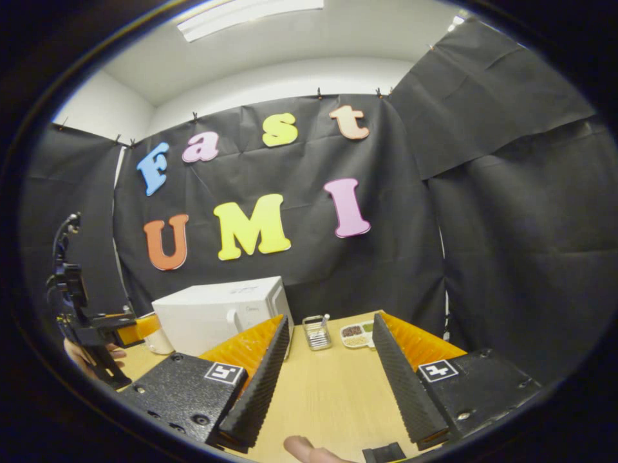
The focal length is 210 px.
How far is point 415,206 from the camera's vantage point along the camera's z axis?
0.96 metres

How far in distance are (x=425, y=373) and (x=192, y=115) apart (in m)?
1.62

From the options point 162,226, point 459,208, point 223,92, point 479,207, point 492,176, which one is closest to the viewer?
point 492,176

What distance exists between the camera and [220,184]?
982 millimetres

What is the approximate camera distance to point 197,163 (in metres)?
0.99

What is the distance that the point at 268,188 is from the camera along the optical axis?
99.7 cm

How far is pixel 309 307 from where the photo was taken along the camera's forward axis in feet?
3.07

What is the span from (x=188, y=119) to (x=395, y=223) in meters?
1.50

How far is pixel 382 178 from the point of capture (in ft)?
3.24

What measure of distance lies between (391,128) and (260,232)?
97.5 cm

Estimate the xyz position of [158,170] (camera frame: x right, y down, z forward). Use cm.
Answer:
(-89.5, -41.0, 94.2)

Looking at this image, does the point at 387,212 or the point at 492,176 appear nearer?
the point at 492,176

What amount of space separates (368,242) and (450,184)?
507 millimetres

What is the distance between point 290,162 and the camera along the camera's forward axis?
1.00m

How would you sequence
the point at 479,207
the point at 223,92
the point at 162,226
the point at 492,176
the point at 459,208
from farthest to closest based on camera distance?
the point at 223,92 > the point at 162,226 > the point at 459,208 > the point at 479,207 > the point at 492,176

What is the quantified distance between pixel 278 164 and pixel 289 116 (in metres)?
0.38

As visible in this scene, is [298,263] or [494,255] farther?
[298,263]

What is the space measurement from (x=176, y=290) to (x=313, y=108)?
4.471 feet

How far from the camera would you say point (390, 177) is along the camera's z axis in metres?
0.98

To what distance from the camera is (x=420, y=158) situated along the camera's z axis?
36.59 inches

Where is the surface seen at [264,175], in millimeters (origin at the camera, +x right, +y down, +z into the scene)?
(-226, -318, 991)

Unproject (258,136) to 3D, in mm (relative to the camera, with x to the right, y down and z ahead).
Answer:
(-283, -593, 1009)

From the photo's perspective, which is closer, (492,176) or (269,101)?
(492,176)
